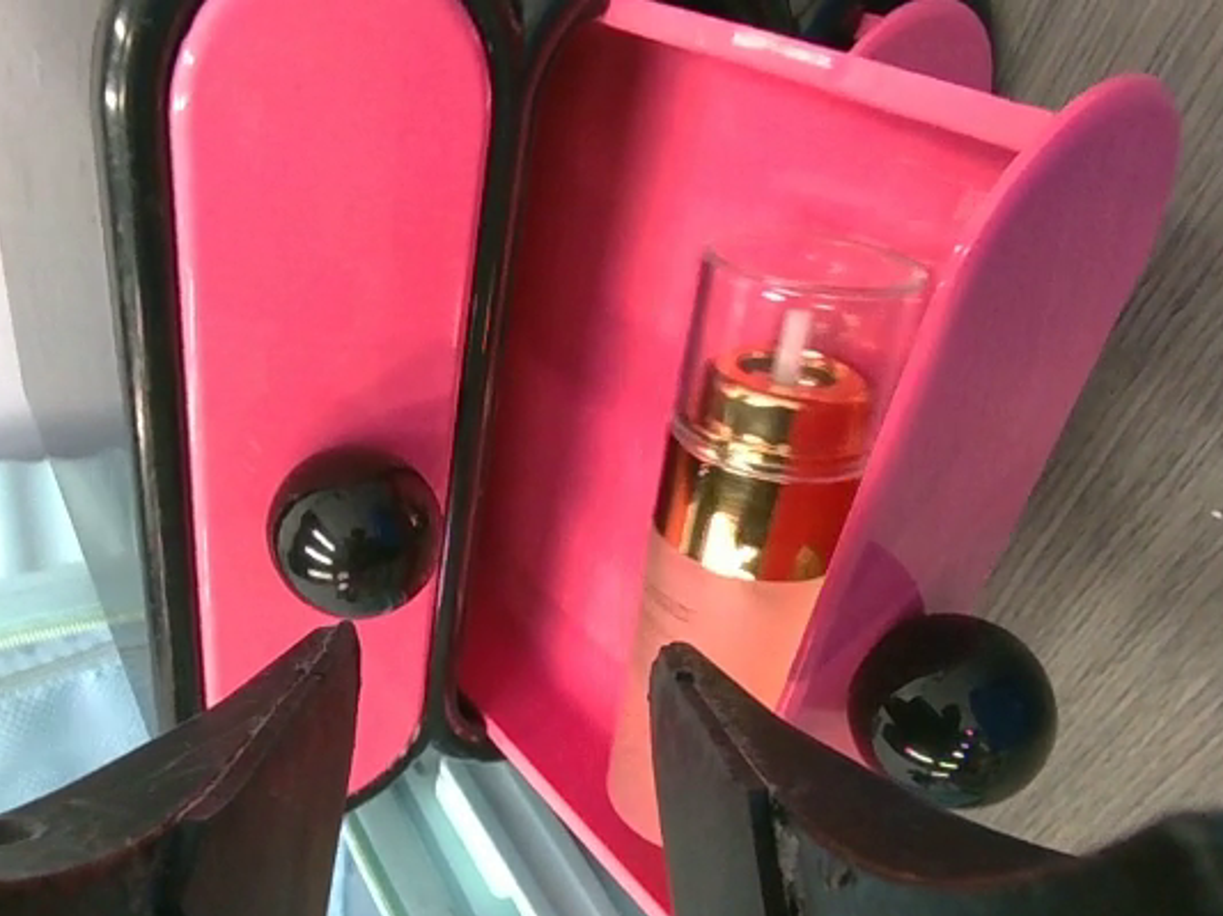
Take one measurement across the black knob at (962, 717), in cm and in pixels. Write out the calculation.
Real size ≈ 2.9 cm
Edge pixels: (883, 638), (1027, 782)
Size in the image = √((1027 − 883)² + (782 − 638)²) = 204 px
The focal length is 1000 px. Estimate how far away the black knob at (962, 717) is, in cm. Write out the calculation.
Distance from the camera = focal length × real size / size in the image = 1000 × 2.9 / 204 = 14.2 cm
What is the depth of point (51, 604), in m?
0.361
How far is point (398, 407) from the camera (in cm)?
17.8
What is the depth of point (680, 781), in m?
0.118
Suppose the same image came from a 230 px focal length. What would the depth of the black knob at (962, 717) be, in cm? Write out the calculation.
Distance from the camera = focal length × real size / size in the image = 230 × 2.9 / 204 = 3.3 cm
